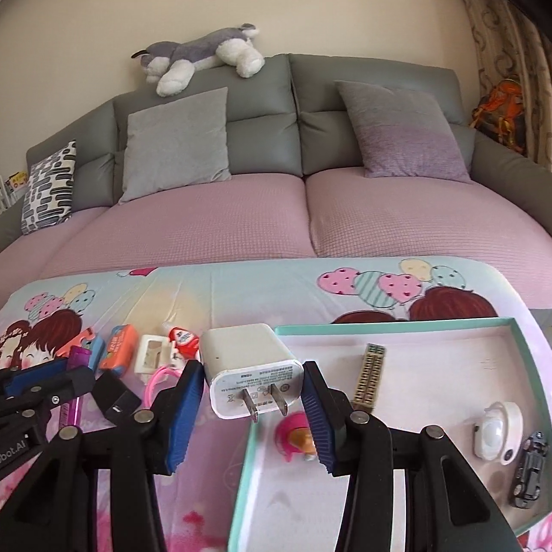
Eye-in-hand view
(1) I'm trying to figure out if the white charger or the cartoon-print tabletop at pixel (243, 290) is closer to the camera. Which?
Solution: white charger
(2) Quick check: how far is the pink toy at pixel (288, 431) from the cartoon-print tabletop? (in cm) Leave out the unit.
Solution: 21.5
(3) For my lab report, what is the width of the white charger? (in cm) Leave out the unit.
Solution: 4.0
